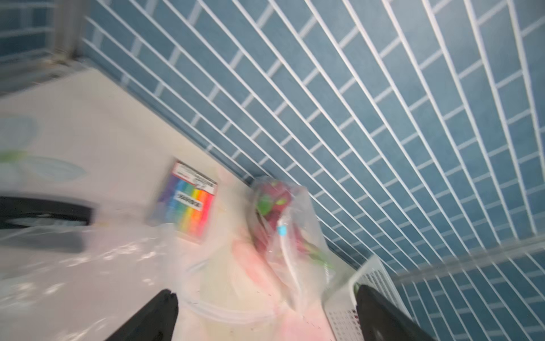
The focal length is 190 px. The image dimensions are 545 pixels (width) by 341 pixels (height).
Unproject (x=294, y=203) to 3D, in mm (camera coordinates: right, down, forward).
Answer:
(55, 38, 378)

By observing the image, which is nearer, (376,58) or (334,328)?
(376,58)

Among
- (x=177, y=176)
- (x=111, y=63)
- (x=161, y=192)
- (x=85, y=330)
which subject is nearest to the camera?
(x=85, y=330)

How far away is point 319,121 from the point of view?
428mm

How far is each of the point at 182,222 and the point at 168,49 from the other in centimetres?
31.1

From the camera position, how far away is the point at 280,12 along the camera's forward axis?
0.318 meters

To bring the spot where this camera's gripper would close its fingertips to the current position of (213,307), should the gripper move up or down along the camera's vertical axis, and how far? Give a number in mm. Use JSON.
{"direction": "down", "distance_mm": 137}

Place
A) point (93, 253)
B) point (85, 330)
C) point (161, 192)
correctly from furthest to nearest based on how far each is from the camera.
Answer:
1. point (161, 192)
2. point (93, 253)
3. point (85, 330)

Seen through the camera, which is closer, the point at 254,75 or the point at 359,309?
the point at 359,309

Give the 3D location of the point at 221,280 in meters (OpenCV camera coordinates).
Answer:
(-0.080, 0.161, 0.338)

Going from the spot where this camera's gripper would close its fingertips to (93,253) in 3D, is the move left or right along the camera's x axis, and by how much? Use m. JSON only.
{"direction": "left", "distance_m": 0.215}

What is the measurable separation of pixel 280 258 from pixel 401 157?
1.224 feet

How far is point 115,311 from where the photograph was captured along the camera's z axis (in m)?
0.226

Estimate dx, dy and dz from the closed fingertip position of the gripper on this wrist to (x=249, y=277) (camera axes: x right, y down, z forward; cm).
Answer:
(-3.4, 12.7, 28.7)

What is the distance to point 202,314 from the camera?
0.290 meters

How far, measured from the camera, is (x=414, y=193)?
52.9 cm

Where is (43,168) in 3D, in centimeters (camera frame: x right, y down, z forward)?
(-28.7, -1.9, 24.4)

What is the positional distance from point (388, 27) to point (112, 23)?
19.37 inches

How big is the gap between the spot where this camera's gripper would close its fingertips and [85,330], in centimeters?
24.2

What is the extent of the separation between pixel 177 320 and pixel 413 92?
54.8 centimetres

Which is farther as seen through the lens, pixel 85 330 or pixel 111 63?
pixel 111 63

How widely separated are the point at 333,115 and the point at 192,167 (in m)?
0.320

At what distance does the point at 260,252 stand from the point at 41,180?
14.22 inches

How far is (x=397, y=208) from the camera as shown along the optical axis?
0.569 metres

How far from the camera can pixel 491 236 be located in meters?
0.604

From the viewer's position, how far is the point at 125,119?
36.1 cm

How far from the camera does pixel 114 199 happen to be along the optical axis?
0.281 meters
